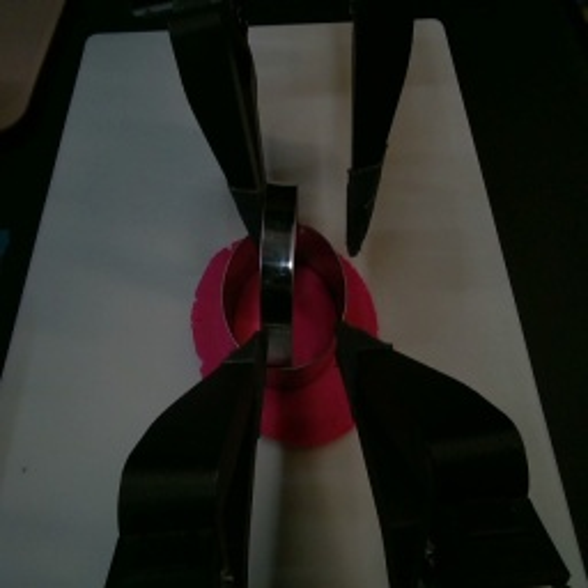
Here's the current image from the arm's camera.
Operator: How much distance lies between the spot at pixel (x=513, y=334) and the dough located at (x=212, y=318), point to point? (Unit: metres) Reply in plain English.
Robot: Around 0.153 metres, point to point.
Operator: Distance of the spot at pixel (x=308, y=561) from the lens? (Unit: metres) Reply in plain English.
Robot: 0.152 metres from the camera.
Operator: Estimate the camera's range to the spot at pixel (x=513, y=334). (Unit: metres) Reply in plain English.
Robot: Roughly 0.184 metres.
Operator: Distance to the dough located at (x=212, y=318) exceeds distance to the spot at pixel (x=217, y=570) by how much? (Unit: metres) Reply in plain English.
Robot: I'd say 0.104 metres.
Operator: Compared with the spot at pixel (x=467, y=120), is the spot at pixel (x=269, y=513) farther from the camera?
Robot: Nope.
